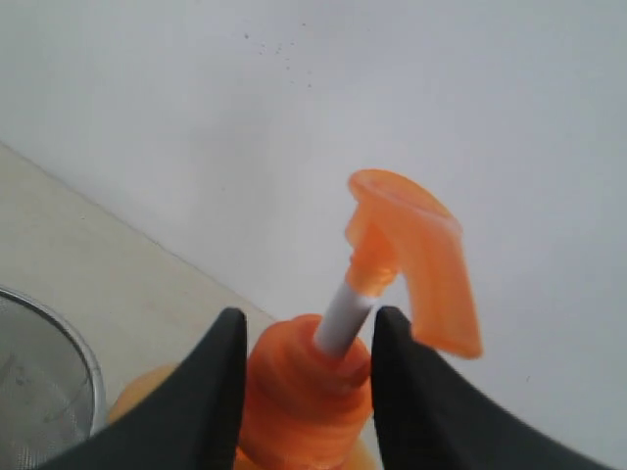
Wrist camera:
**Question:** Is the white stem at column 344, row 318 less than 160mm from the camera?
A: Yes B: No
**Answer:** A

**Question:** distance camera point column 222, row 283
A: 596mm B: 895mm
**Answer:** A

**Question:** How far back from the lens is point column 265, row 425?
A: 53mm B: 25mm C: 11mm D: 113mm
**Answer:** D

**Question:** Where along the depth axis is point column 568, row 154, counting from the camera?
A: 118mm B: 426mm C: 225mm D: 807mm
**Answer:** B

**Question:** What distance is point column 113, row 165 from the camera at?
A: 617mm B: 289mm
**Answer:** A

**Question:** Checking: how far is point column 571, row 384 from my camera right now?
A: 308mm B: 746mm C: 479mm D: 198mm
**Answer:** C

